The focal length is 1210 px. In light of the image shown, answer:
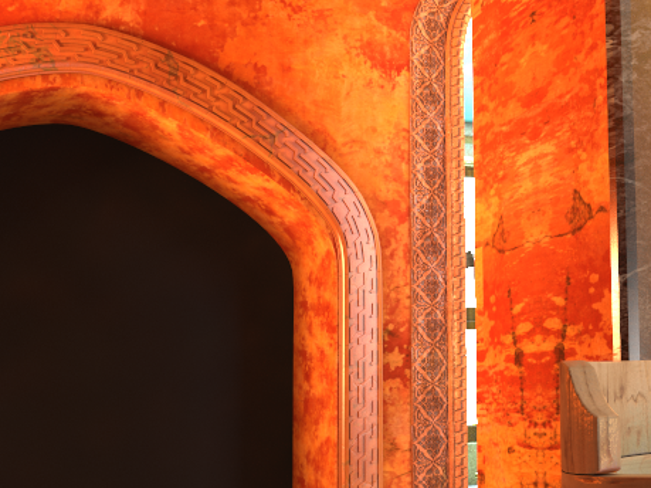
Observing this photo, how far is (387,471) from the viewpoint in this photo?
6486 mm

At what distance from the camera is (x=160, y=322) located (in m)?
7.10

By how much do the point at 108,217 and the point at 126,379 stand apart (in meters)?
0.86

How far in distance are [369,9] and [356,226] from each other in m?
1.18

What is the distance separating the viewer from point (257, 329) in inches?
285

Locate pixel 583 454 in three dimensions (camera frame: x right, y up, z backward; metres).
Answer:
(0.36, -0.30, -1.68)

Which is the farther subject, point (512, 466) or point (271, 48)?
point (271, 48)

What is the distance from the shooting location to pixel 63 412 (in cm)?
693

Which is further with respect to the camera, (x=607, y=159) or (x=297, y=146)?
(x=297, y=146)

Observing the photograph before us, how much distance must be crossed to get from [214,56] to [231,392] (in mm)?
1867

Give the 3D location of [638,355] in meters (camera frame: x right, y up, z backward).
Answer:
(0.88, -0.32, -3.40)

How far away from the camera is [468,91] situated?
13671 mm

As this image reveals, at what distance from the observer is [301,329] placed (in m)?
7.12

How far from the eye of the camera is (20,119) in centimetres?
688

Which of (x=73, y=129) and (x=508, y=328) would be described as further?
(x=73, y=129)

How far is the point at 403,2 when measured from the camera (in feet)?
22.3

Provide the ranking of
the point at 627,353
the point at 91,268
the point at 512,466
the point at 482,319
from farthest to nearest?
the point at 91,268
the point at 482,319
the point at 512,466
the point at 627,353

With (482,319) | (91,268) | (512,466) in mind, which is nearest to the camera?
(512,466)

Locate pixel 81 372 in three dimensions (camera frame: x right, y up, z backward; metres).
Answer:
(-1.18, -0.67, -6.98)

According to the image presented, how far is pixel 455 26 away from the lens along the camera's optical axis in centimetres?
680

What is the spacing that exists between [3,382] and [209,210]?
4.32ft

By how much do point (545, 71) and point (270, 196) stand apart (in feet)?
9.70

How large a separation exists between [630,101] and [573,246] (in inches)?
19.6
